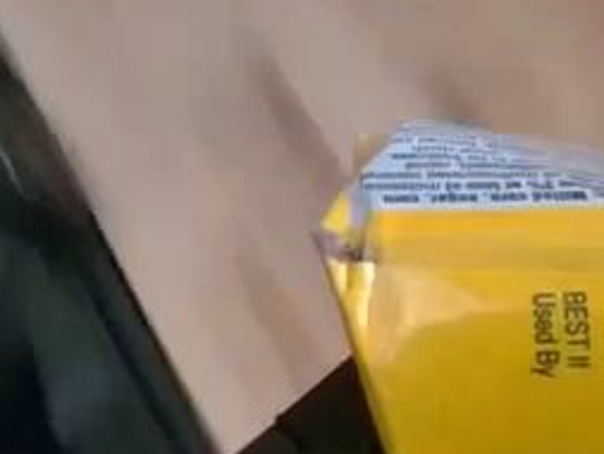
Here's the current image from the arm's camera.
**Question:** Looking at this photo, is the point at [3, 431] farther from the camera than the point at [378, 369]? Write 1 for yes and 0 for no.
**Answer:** 1

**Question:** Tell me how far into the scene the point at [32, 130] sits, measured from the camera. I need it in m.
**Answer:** 0.352 metres.

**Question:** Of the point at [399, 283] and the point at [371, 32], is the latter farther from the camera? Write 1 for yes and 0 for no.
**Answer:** 1

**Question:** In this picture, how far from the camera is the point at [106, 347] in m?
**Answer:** 0.325 metres.

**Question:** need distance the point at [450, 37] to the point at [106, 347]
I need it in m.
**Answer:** 0.187 metres.

